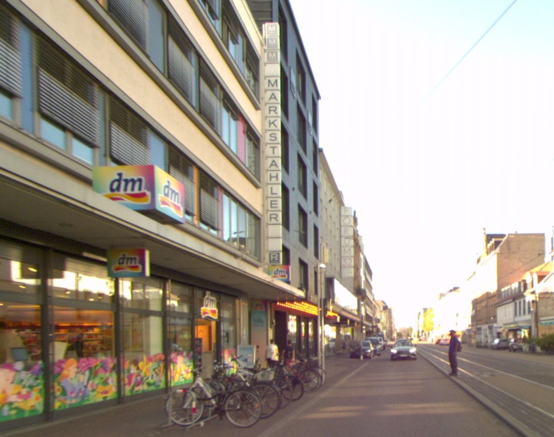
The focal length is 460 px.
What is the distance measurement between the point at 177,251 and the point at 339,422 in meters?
4.98

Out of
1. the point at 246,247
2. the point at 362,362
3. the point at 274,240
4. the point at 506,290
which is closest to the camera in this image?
the point at 246,247

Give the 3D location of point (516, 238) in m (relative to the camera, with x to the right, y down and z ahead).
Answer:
(40.86, 2.12, 73.14)

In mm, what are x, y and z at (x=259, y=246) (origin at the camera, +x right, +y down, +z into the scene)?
(-624, 1287, 21836)

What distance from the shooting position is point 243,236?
19782mm

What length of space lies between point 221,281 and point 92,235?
21.5 feet

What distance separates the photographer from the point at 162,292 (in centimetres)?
1343

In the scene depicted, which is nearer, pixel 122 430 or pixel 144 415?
pixel 122 430

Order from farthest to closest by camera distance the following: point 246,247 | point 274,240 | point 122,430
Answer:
point 274,240
point 246,247
point 122,430

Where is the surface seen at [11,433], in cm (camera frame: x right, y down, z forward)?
(-425, 357, 821)

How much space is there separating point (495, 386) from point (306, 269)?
19648mm

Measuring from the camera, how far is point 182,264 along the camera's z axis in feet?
38.9

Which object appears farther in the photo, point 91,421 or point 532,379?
point 532,379

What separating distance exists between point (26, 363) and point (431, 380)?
12.6 m

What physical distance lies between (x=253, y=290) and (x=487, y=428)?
11.7 m

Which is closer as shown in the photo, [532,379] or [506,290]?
[532,379]

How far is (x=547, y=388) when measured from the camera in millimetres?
11289

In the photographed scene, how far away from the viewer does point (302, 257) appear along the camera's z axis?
1157 inches

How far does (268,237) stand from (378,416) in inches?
598

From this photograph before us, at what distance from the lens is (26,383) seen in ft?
28.7

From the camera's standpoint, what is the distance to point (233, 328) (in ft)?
60.5

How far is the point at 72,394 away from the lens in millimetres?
9649

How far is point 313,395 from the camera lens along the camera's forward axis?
13.1 meters
